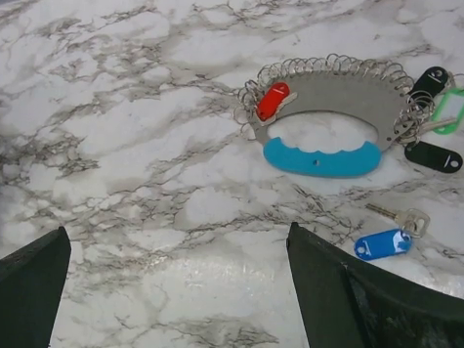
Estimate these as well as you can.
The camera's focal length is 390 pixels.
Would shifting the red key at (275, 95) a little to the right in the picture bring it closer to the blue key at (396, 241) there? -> yes
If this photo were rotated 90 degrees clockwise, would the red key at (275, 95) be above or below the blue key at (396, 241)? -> above
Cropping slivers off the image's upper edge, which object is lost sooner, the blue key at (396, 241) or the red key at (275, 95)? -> the red key
